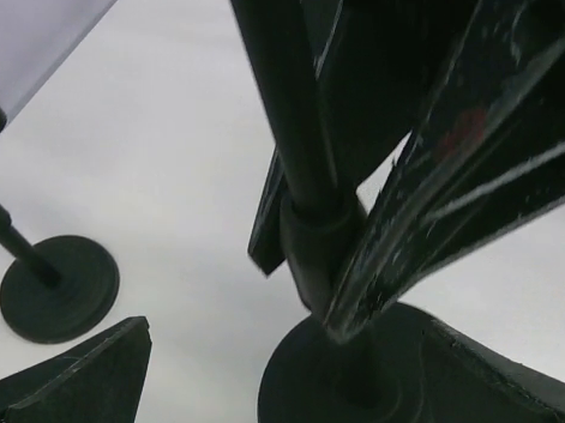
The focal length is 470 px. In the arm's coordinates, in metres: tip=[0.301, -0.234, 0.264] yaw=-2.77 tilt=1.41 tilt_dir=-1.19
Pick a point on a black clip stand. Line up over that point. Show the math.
Black clip stand: pixel (346, 418)
Spot straight below the gripper: (300, 410)
Offset right in the picture ≈ 0.021 m
Offset up in the picture ≈ -0.006 m
Picture right, in the arm's axes = (cos(yaw), sin(yaw)) = (cos(-2.77), sin(-2.77)) = (-0.932, -0.363)
Picture up, in the arm's axes = (-sin(yaw), cos(yaw)) = (0.363, -0.932)
Move = offset right × picture right + offset up × picture up = 0.021 × (-0.932, -0.363) + (-0.006) × (0.363, -0.932) = (-0.022, -0.002) m
Target = tip + move = (0.301, -0.234) + (-0.022, -0.002) = (0.279, -0.236) m
Distance to move = √((-0.022)² + (-0.002)²) = 0.022 m
Lined up before the move (within 0.02 m)? 0.022 ≥ 0.02, so no
